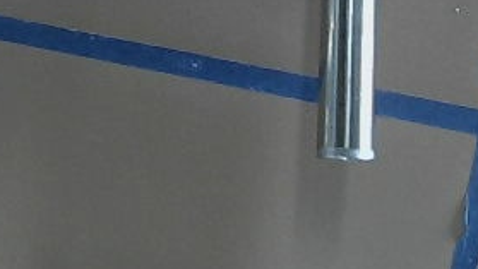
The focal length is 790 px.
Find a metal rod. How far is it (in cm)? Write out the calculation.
Location: (346, 107)
Edge pixels: (325, 17), (374, 18)
Apparent size = sqrt((374 - 325)^2 + (18 - 17)^2) = 49 px
Actual size: about 1.6 cm
Depth = focal length * actual size / apparent size = 790 * 1.6 / 49 = 25.8 cm
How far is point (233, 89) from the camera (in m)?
0.313
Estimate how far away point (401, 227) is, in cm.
30.8
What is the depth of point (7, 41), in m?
0.321
